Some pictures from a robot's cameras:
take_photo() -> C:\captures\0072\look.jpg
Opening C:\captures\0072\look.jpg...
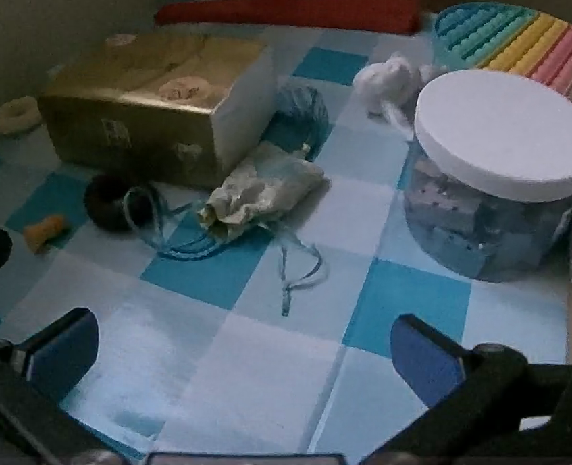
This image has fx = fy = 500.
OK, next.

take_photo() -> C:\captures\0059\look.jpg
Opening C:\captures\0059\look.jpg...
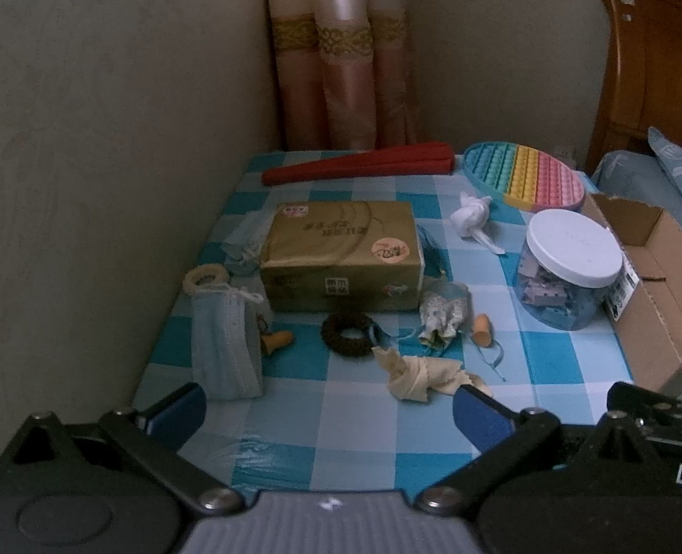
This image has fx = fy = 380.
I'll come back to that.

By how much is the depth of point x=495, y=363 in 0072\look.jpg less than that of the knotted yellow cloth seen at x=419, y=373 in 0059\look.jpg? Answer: 183 mm
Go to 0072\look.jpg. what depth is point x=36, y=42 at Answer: approximately 405 mm
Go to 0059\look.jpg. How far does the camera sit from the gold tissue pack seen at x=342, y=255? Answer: approximately 311 mm
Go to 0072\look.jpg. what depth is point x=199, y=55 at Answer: approximately 311 mm
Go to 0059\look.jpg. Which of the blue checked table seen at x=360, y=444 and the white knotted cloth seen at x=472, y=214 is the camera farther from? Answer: the white knotted cloth
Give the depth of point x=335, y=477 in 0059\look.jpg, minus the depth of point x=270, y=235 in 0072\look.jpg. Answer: -49 mm
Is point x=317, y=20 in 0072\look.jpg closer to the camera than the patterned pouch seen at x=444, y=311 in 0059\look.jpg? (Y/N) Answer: N
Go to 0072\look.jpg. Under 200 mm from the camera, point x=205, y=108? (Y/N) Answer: N
